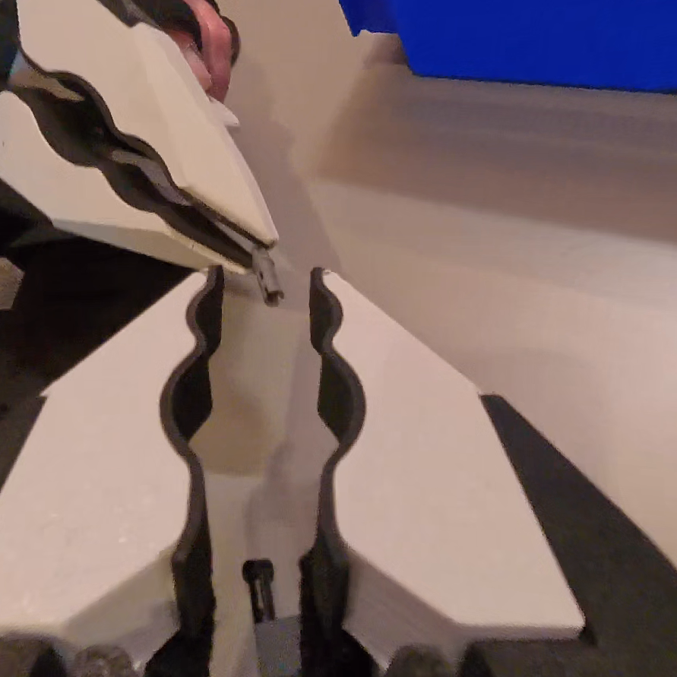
Query: Camera-to-table near (x=642, y=314) range? Reply in plain English.
Result: The distance between the lens and the table near (x=642, y=314) is 21.1 centimetres.
Query: what is distance of point (x=409, y=236) to the camera
Reply in plain English.
Result: Relative to the camera, point (x=409, y=236) sits at a depth of 24.9 centimetres.
Query: How much deeper does point (x=317, y=71) sit in the image than point (x=676, y=223)? Reply in plain English.
Result: Depth-wise, point (x=317, y=71) exceeds point (x=676, y=223) by 8.6 centimetres.
Query: How far is point (x=421, y=381) from where the picture was taken? Reply in plain English.
Result: The distance from the camera to point (x=421, y=381) comes out to 9.9 centimetres.
Query: Compute the norm of the vector from the table near (x=642, y=314) to point (x=676, y=223). Reply in plain English.
Result: The estimated distance from point (x=676, y=223) to the table near (x=642, y=314) is 3.6 centimetres.
